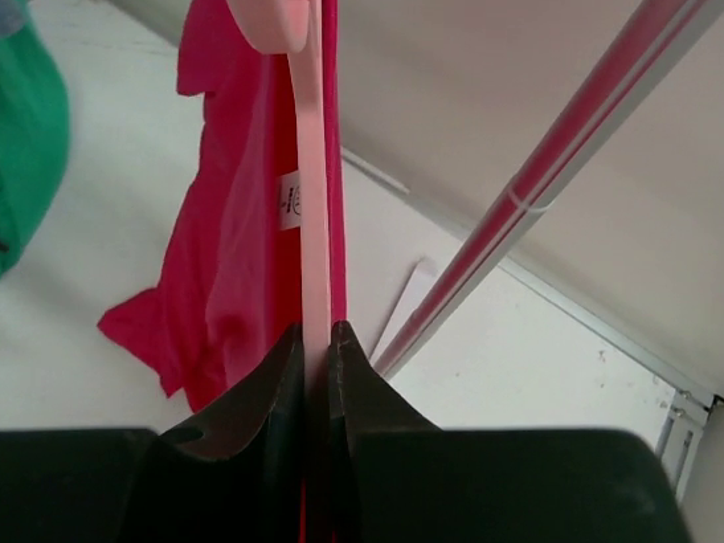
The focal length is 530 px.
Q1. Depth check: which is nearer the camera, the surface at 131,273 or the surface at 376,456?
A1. the surface at 376,456

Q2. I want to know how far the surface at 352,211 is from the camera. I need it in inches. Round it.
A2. around 29 inches

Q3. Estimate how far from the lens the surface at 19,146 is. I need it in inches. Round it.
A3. around 25 inches

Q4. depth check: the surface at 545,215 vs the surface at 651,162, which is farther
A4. the surface at 545,215

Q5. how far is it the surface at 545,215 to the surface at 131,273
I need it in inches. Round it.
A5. around 21 inches

